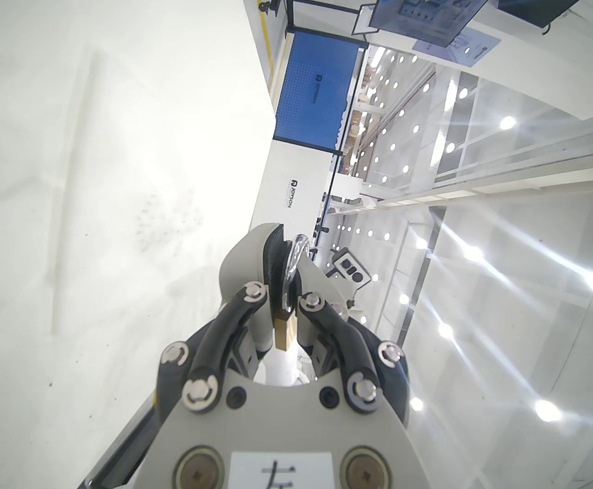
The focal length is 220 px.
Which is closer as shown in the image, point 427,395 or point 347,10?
point 347,10

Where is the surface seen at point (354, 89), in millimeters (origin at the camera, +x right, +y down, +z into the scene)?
(937, -2216, 3065)

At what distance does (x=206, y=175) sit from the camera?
0.320m

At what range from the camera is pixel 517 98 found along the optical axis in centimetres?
383.0

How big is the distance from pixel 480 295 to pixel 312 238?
4328 millimetres

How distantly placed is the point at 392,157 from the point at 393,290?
168.72 inches

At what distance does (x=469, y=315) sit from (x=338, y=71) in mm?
5709

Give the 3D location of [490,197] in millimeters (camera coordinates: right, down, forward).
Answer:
(4531, -1070, 4712)

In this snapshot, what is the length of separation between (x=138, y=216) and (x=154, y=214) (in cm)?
2.3

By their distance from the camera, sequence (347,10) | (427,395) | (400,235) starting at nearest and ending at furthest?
(347,10), (427,395), (400,235)

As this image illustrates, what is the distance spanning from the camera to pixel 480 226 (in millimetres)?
4870

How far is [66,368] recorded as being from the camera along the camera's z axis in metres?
0.169

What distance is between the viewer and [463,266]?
5161 mm

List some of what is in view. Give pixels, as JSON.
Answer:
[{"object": "silver shackle", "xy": [296, 252]}]

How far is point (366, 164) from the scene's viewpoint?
8003mm

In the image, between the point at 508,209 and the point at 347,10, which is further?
the point at 508,209

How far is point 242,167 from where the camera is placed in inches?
18.93

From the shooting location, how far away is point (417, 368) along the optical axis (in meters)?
5.994
